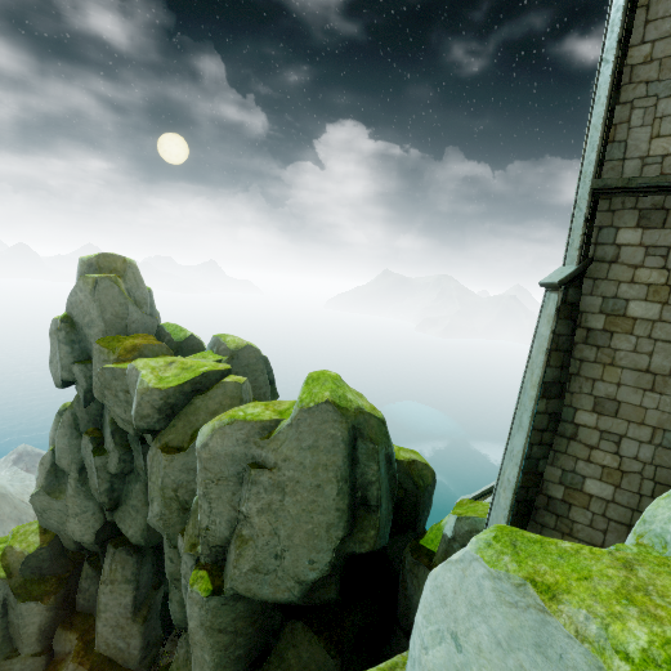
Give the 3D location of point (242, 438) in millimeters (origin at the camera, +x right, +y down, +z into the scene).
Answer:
(-2315, 2645, 10472)

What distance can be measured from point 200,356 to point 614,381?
14760 mm

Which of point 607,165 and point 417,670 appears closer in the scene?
point 417,670

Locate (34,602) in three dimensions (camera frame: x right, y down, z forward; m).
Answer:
(-14.06, 12.57, 19.60)

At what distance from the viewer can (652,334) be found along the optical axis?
7.92m

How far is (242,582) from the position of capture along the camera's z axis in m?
9.96

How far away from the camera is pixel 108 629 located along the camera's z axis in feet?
63.5

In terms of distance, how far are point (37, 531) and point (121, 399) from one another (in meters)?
11.6

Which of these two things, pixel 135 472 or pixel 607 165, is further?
pixel 135 472

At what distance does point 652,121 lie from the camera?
787cm

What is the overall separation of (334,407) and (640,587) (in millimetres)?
6860

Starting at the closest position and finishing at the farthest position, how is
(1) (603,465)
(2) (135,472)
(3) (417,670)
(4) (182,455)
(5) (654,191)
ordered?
(3) (417,670)
(5) (654,191)
(1) (603,465)
(4) (182,455)
(2) (135,472)

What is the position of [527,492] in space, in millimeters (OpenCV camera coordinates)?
(4457, 3659, 9072)

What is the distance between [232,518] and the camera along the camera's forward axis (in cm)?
1054

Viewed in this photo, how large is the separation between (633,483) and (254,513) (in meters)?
8.52

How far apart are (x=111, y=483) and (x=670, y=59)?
74.3ft

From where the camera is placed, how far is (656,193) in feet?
25.8

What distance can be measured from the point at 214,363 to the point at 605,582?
13.7 meters

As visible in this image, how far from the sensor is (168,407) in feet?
45.7

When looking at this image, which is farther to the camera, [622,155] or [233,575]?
[233,575]

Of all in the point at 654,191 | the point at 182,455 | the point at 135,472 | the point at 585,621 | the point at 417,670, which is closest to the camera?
the point at 585,621

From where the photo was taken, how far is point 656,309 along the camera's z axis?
7.87 meters

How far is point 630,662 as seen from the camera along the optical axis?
337 centimetres
